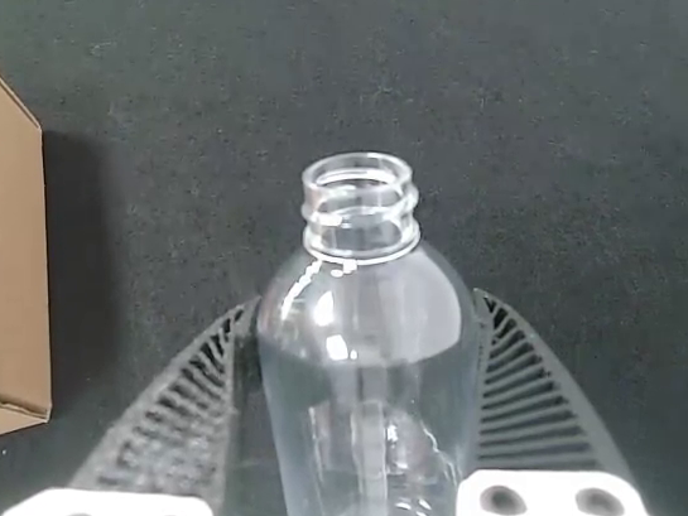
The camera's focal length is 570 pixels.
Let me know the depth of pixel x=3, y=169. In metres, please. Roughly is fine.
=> around 0.25 metres
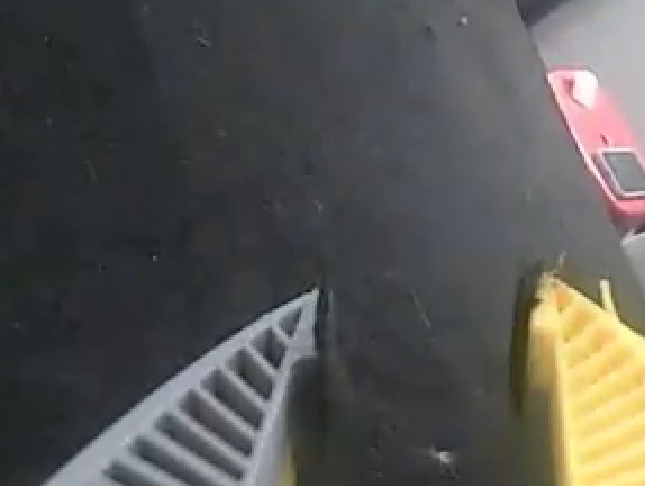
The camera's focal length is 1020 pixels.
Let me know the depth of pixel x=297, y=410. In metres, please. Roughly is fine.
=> around 0.12 metres
